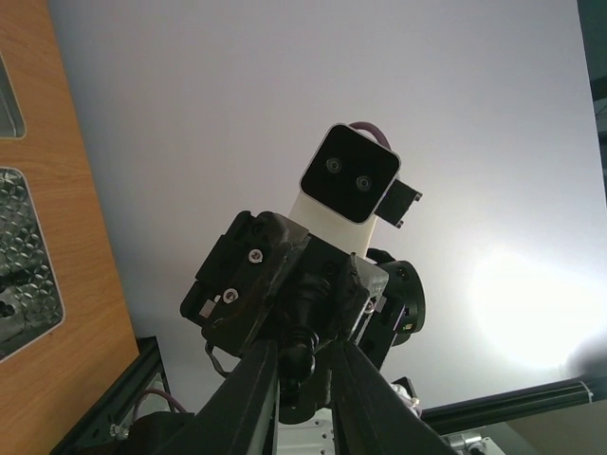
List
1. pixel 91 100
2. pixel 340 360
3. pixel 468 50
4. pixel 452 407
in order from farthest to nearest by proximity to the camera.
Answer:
pixel 452 407, pixel 468 50, pixel 91 100, pixel 340 360

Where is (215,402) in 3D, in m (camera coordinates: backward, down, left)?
(-0.064, 0.030, 0.015)

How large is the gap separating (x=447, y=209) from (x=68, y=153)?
687 mm

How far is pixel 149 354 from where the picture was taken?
2.234ft

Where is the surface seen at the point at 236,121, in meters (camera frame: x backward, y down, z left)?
(-0.703, -0.202, 0.121)

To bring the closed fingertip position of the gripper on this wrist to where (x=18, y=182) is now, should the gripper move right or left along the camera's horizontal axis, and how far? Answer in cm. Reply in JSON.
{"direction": "left", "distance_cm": 29.8}

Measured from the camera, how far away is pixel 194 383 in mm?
744

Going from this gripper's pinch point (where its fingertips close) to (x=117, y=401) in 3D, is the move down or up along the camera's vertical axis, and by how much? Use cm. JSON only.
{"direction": "down", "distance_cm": 22.0}

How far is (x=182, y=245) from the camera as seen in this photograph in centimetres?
71.5

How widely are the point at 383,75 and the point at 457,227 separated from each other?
1.110 feet

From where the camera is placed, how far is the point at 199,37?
68.3 cm

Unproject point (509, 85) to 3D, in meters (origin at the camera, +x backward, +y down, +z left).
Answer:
(-0.740, -0.288, -0.422)

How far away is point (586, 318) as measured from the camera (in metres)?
0.806

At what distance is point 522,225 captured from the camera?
2.531 feet

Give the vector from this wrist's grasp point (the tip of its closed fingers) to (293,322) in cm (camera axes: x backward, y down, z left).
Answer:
(-0.9, -0.8, 0.3)

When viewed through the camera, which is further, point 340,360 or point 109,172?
point 109,172

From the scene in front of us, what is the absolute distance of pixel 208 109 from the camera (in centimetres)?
69.7

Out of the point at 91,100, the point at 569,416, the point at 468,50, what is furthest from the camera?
the point at 569,416

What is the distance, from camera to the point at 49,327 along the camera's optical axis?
384 mm

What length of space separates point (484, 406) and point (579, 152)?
1.874ft

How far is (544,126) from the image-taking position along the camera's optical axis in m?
0.755

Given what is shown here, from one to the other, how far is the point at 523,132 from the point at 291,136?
0.475m

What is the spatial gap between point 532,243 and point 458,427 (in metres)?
0.417

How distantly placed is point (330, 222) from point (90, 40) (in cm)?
70.4

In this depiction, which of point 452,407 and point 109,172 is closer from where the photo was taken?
point 109,172

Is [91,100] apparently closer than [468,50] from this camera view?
Yes

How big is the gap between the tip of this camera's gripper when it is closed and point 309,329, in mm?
9
